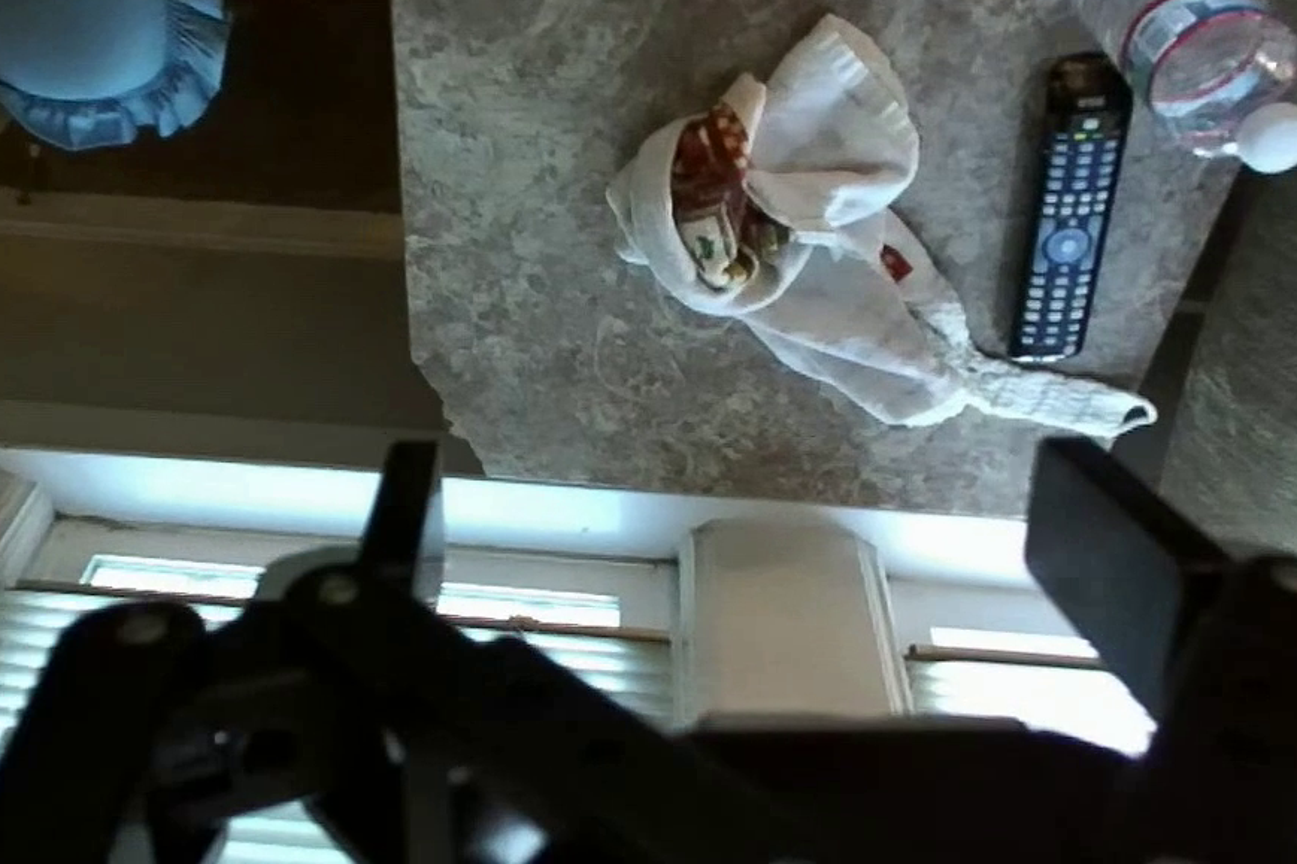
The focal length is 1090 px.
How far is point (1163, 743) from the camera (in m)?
0.08
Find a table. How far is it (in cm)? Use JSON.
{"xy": [530, 60], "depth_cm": 67.9}
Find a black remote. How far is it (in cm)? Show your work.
Pixel: (1066, 215)
Edges: (1032, 203), (1111, 215)
Size in pixels = √((1111 − 1032)² + (215 − 203)²) = 80 px
Real size ≈ 4.9 cm
Depth = focal length × real size ÷ size in pixels = 1090 × 4.9 ÷ 80 = 66.8 cm
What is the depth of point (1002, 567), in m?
0.97
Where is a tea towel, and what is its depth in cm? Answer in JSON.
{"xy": [836, 139], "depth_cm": 65.4}
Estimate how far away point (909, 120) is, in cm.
64.9
